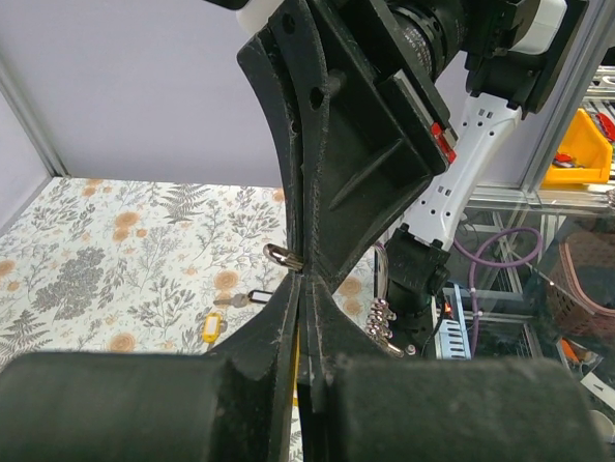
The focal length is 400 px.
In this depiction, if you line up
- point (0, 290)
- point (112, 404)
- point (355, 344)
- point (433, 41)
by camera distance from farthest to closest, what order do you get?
point (0, 290) > point (433, 41) > point (355, 344) > point (112, 404)

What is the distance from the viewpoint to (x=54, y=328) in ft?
2.00

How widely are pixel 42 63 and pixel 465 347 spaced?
88.8 centimetres

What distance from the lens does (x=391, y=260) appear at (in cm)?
52.4

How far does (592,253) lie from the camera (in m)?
0.71

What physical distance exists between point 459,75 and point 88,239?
0.72 m

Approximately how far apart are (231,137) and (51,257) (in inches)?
15.80

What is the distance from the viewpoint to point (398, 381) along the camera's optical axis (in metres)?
0.03

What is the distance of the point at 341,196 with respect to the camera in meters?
0.17

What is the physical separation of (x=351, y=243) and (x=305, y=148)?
0.145ft

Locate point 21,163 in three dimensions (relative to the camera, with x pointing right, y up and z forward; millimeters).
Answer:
(-598, 142, 833)

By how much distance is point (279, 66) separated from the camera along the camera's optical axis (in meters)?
0.18

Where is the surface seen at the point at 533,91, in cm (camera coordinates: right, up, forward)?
(26.1, 16.1, 46.1)

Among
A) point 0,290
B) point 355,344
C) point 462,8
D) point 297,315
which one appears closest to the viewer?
point 355,344

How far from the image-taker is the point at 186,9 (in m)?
0.66

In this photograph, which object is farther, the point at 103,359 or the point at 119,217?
the point at 119,217

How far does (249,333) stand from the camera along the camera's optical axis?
0.290 feet

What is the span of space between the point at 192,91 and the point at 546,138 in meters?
0.66

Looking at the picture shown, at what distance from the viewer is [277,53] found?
7.13 inches

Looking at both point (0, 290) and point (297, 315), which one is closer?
point (297, 315)

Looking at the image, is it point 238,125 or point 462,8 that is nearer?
point 462,8

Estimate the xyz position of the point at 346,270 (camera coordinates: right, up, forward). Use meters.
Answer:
(0.016, -0.016, 0.165)
